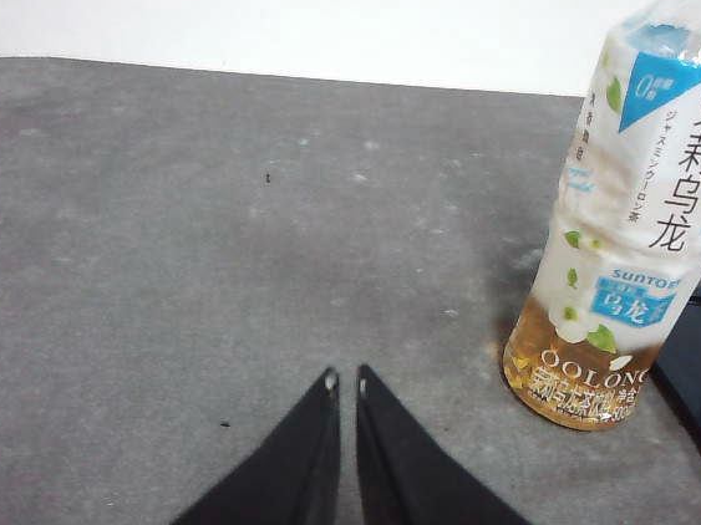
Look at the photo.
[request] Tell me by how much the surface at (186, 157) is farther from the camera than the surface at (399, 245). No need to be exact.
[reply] ~0.08 m.
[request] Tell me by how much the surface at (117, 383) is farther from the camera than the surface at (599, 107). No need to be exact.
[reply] ~0.06 m.
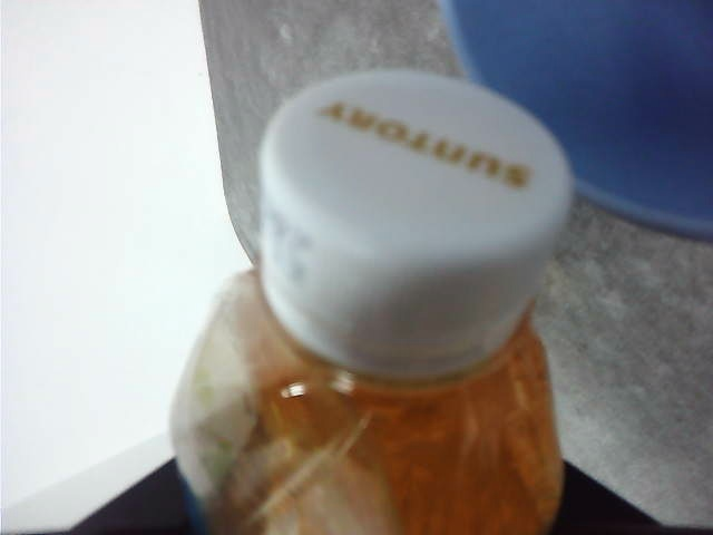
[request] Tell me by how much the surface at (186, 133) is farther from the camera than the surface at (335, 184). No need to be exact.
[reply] ~0.48 m.
